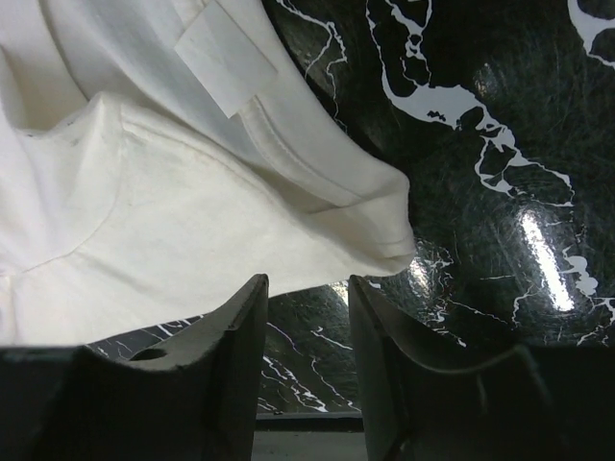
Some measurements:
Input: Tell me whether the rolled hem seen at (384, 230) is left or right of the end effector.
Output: Right
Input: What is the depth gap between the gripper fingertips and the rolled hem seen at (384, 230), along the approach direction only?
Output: About 24 millimetres
